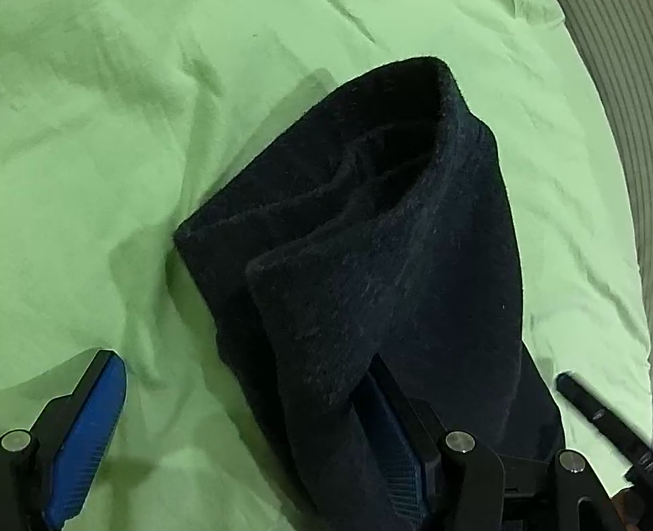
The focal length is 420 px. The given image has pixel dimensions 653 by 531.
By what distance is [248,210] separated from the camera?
128 millimetres

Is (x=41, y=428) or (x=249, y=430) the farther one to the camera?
(x=249, y=430)

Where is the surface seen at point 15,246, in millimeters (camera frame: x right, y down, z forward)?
(-84, -4, 90)

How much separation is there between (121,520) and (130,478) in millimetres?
17

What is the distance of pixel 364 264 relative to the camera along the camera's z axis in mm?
104

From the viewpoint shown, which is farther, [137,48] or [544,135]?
[544,135]

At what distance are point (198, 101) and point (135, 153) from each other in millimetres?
28

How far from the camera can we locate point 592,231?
1.168ft

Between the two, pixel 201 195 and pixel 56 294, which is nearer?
pixel 56 294

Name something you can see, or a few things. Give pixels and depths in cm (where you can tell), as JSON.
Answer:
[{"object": "pants", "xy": [381, 268]}, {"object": "sheet", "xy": [11, 100], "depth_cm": 8.3}]

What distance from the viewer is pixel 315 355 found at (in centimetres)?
10.3

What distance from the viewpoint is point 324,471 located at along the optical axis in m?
0.119

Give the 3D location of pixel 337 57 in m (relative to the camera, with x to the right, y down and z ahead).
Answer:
(0.008, -0.088, 0.162)

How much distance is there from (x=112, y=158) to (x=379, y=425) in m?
0.105

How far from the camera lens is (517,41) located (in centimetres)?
27.0

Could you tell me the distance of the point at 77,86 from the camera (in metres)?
0.097

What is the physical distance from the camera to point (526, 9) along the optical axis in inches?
10.79

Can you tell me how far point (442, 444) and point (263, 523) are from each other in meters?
0.104
